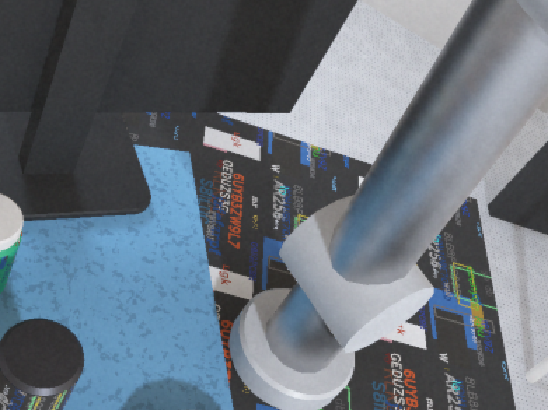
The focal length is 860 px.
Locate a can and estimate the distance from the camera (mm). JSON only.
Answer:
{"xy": [27, 386], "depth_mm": 628}

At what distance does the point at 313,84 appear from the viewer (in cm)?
249.6

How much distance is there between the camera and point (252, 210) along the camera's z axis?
3.305 ft

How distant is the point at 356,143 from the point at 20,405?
1.84 m

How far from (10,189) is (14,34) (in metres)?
0.18

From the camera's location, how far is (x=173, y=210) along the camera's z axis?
95.6cm

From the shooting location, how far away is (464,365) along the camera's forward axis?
39.01 inches

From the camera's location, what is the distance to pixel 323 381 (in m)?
0.85

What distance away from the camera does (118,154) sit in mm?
961

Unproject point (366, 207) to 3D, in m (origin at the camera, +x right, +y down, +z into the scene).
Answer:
(0.073, 0.002, 0.682)

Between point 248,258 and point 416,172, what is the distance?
371 millimetres

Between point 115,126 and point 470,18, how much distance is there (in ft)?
1.78

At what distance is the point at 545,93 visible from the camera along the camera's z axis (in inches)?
21.78

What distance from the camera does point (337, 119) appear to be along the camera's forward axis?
2.44m

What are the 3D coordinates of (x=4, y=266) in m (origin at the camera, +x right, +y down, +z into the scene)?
(-0.239, 0.055, 0.754)
